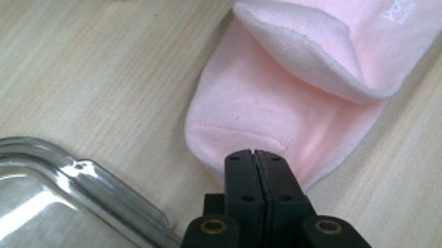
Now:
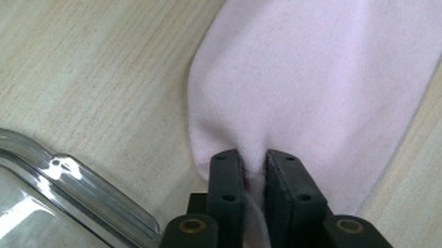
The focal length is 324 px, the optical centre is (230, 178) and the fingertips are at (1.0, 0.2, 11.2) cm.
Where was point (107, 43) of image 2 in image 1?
[124, 65]
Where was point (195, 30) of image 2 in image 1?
[199, 54]
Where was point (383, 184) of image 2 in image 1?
[363, 184]
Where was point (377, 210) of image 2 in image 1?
[359, 207]
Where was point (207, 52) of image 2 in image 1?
[211, 72]
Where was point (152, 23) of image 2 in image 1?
[162, 48]
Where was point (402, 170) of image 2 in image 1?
[381, 171]
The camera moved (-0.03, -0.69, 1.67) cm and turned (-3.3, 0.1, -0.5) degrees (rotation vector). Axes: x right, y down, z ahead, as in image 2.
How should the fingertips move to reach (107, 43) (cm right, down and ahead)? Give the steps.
Same point in image 1: (124, 65)
Lens distortion: small
Corrected for the turn = (124, 65) rotated by (3.3, -0.1, 0.5) degrees = (122, 43)
Parallax in x = 122 - 107 = 15 px
Pixels from centre = 122 - 230 = -108 px
Depth = (focal length × move right - pixels from centre × move ahead) / parallax = (324 × (-0.03) - (-108) × 1.67) / 15 = (-9.72 - (-180.36)) / 15 = 170.64 / 15 = 11.4 cm
Right of the camera = (x - centre x) × depth / focal length = (107 - 230) × 11.4 / 324 = -4.3 cm
Down from the camera = (y - centre y) × depth / focal length = (43 - 178) × 11.4 / 324 = -4.8 cm
From the fingertips = (right, down, depth) - fingertips = (-4.3, -4.8, 11.4) - (1.0, 0.2, 11.2) = (-5.3, -5.0, 0.2) cm
Would the fingertips close on that exact spot? no
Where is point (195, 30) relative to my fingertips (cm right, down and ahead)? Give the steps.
Same point in image 1: (199, 54)
Lens distortion: small
Corrected for the turn = (199, 54) rotated by (3.3, -0.1, 0.5) degrees = (199, 32)
Parallax in x = 199 - 195 = 4 px, too small to triangulate
Estimated depth ≈ 11.7 cm
Right of the camera = (x - centre x) × depth / focal length = (195 - 230) × 11.7 / 324 = -1.3 cm
Down from the camera = (y - centre y) × depth / focal length = (30 - 178) × 11.7 / 324 = -5.3 cm
From the fingertips = (right, down, depth) - fingertips = (-1.3, -5.3, 11.7) - (1.0, 0.2, 11.2) = (-2.3, -5.5, 0.5) cm
Would the fingertips close on that exact spot? no
